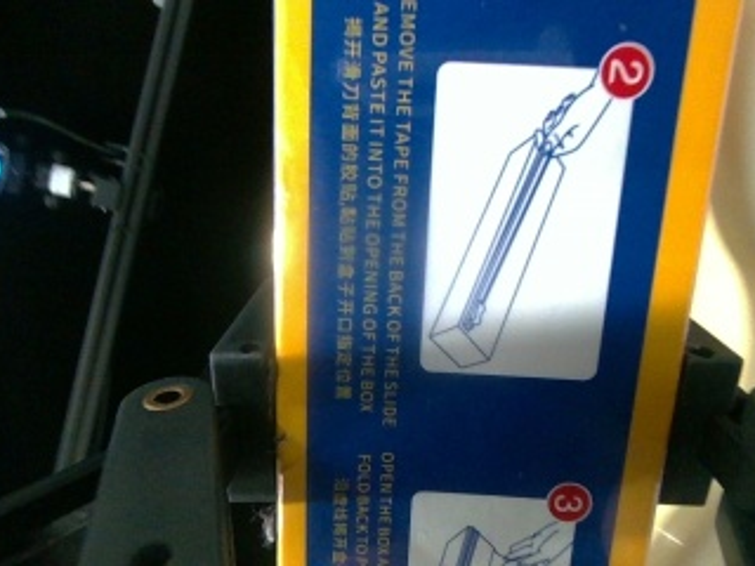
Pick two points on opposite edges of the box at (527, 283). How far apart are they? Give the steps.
Real span ≈ 5.6 cm
Edges: (277, 283), (692, 283)
Span in pixels = 692 − 277 = 415 px
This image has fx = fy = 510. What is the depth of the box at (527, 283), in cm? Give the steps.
Distance from the camera = focal length × real span / span in pixels = 510 × 5.6 / 415 = 6.9 cm
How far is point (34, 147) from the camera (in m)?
0.711
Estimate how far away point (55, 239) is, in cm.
73.5
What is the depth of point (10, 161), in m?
0.704
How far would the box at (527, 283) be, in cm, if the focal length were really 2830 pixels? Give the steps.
Distance from the camera = focal length × real span / span in pixels = 2830 × 5.6 / 415 = 38.2 cm
